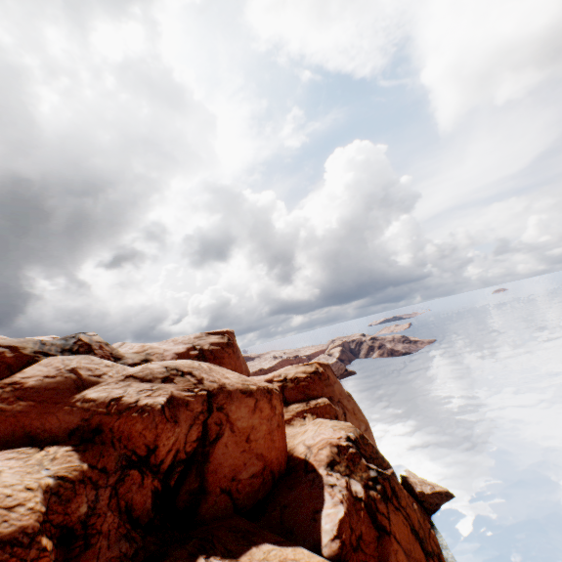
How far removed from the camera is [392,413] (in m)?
72.8

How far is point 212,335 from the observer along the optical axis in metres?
37.4

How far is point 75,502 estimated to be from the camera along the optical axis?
15.8 meters

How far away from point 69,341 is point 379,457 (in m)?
30.7

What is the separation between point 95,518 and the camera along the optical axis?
16.1 metres

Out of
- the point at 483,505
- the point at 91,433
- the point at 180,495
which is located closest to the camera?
the point at 91,433

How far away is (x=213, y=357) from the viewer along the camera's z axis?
111 ft

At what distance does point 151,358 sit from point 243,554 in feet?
60.7

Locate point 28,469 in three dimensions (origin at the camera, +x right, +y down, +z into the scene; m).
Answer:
(-12.93, 9.80, 15.72)

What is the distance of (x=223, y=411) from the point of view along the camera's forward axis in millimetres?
25251

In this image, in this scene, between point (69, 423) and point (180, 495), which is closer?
point (69, 423)

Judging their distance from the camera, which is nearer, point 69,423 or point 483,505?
point 69,423

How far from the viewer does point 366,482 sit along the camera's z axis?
25009 mm

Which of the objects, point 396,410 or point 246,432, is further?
point 396,410

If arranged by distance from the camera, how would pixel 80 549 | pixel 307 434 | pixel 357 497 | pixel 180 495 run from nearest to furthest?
pixel 80 549 < pixel 180 495 < pixel 357 497 < pixel 307 434

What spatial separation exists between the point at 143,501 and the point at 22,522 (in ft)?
23.4

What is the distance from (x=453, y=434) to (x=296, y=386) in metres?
32.8

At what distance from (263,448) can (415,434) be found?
4601cm

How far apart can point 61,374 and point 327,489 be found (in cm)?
2148

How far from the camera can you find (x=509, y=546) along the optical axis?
1211 inches

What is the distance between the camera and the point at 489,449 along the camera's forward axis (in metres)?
48.5

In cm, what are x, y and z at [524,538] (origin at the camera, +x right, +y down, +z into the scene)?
(2480, 2647, 3135)

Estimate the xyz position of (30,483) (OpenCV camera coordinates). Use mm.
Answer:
(-11999, 9821, 14684)
